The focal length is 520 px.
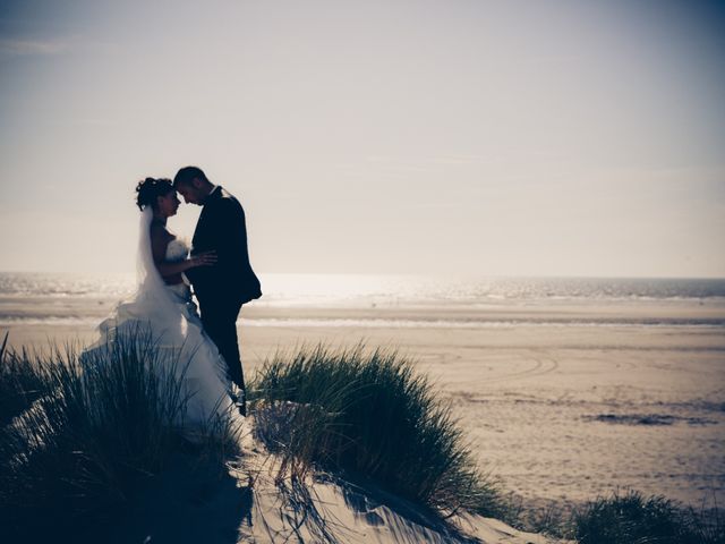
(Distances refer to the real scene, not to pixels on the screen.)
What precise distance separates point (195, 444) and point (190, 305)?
55.9 inches

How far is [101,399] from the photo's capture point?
3213 millimetres

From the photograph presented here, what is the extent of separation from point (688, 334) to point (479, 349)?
13.9 meters

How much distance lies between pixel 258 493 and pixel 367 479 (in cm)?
106

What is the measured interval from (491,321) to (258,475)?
31.9 metres

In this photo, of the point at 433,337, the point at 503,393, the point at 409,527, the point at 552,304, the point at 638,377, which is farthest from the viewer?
the point at 552,304

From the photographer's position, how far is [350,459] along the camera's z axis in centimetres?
422

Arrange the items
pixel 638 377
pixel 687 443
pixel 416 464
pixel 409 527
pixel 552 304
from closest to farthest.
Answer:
pixel 409 527
pixel 416 464
pixel 687 443
pixel 638 377
pixel 552 304

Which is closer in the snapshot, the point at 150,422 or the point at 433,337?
the point at 150,422

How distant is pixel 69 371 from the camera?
372cm

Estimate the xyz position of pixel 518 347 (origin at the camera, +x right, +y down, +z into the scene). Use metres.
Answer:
(6.57, 3.18, 21.75)

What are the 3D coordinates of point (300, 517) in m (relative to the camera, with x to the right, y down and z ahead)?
(-0.39, 1.54, 3.23)

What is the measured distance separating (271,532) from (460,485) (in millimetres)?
2141

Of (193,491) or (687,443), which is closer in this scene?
(193,491)

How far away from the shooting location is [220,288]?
4.85 meters

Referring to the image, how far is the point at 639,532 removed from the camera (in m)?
4.94

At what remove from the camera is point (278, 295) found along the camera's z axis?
73.8m

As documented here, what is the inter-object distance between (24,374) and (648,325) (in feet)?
113

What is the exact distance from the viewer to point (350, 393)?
446 centimetres

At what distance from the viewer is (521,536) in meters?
4.42

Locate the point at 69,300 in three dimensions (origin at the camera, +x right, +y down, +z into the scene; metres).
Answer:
(-23.99, 2.37, 42.22)

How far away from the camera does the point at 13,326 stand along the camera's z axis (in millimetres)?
24078

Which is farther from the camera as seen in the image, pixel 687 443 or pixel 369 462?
pixel 687 443
